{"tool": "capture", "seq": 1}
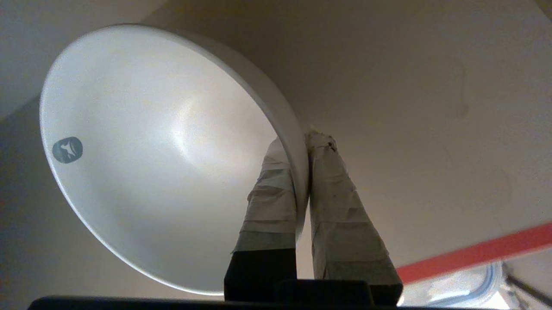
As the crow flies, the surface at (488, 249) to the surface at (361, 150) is 8.2cm.
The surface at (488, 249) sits 13.9cm from the camera.
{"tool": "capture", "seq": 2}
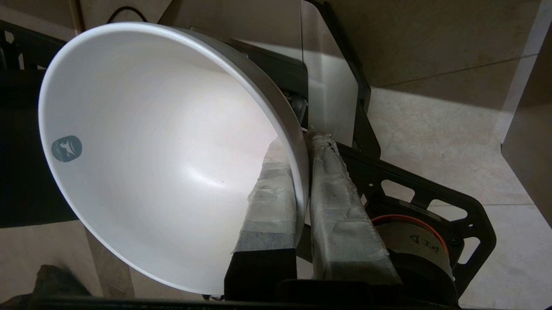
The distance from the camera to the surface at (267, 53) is 49.6cm.
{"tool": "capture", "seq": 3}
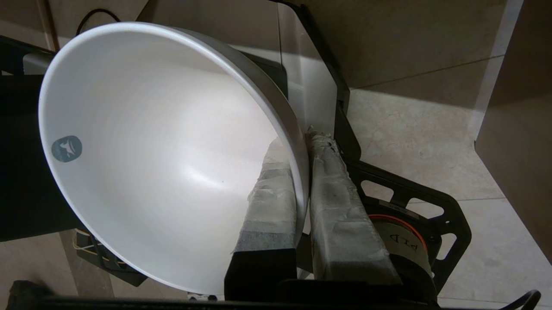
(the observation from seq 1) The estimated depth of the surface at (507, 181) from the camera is 14.2cm.
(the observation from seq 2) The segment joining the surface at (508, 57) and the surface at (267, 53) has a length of 46.9cm.
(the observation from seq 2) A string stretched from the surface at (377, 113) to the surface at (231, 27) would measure 39.7cm.
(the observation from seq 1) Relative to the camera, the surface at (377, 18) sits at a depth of 17.9cm.
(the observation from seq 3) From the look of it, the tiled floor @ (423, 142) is 66.6cm from the camera.
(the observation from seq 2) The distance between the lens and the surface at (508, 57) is 53.4cm.
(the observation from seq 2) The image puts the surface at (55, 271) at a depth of 178.2cm.
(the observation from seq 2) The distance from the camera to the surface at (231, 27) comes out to 50.7cm.
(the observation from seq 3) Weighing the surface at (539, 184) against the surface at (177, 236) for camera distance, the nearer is the surface at (177, 236).
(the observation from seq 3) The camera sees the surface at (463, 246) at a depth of 30.2cm.
